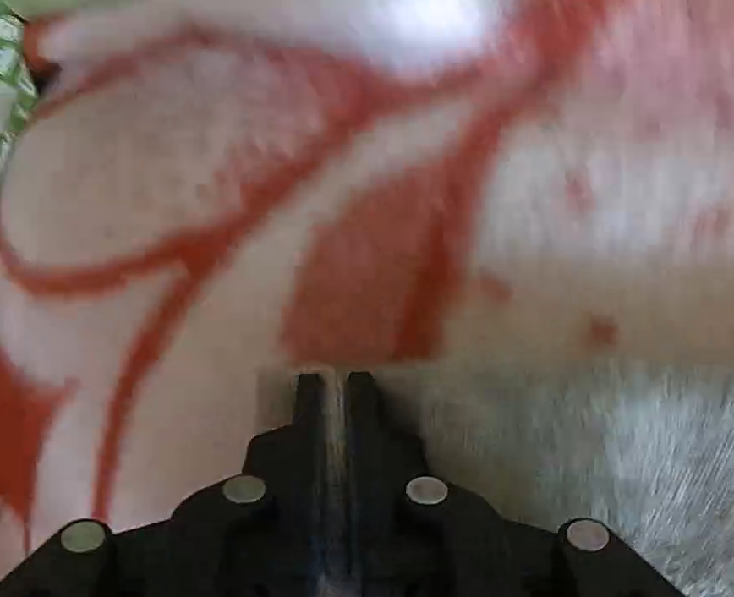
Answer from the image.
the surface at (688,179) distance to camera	0.108 meters
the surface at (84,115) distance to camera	0.274 meters
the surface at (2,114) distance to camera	0.290 meters
